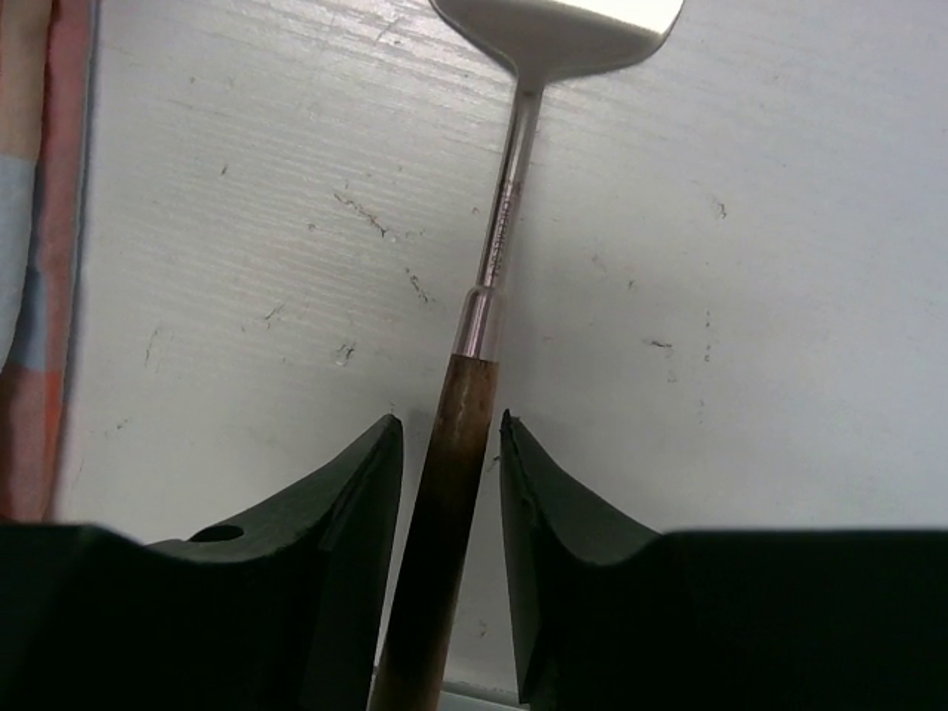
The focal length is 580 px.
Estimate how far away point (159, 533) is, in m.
0.173
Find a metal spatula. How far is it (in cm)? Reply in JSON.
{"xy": [548, 40], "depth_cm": 12.9}
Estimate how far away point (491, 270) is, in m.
0.143
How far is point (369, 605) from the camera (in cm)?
10.3
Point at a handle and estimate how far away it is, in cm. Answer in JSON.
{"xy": [409, 677], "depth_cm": 11.6}
